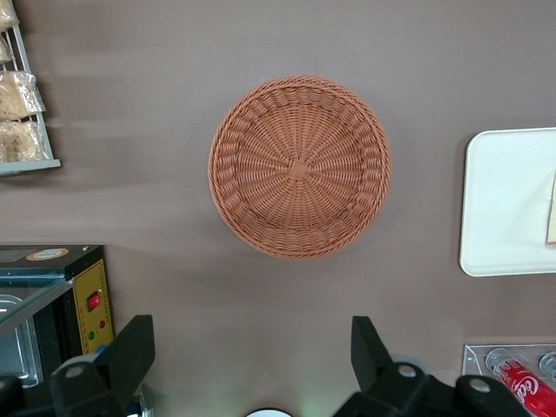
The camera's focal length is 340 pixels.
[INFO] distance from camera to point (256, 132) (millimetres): 570
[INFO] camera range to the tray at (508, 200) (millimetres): 603
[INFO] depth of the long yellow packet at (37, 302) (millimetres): not in this picture
